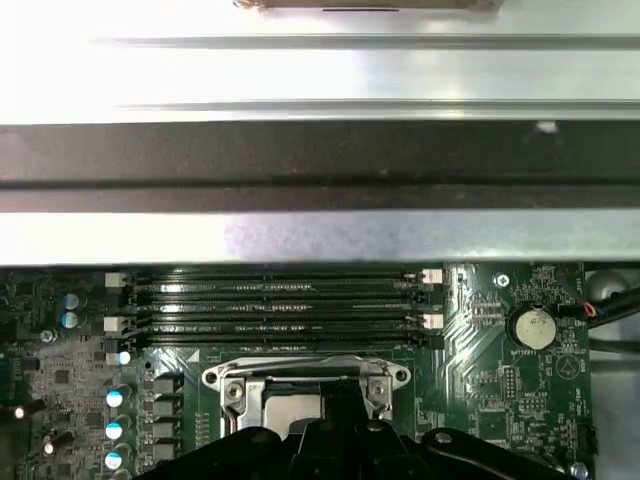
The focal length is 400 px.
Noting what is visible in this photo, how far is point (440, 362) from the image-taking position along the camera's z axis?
0.197 meters

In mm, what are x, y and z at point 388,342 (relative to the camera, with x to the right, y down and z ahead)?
(35, 49, 196)

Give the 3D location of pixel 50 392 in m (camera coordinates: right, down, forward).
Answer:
(-0.133, 0.074, 0.195)

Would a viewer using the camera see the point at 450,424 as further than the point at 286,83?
No

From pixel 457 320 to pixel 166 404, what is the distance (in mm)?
148

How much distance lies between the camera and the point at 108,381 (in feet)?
0.641

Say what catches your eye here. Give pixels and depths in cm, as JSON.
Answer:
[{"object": "cpu", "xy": [291, 405], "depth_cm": 18.7}]

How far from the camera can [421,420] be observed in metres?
0.195

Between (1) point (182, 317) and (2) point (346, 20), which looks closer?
(1) point (182, 317)

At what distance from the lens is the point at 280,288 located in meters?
0.197

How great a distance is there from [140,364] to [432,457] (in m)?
0.151

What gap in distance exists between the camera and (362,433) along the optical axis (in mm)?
112

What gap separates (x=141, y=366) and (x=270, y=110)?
152 mm

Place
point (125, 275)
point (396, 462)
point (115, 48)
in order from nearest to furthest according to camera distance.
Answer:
1. point (396, 462)
2. point (125, 275)
3. point (115, 48)

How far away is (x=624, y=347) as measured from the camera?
0.214 m

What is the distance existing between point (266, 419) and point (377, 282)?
8.4 cm

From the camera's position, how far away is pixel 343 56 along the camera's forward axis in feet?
0.735

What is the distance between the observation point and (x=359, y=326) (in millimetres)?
196
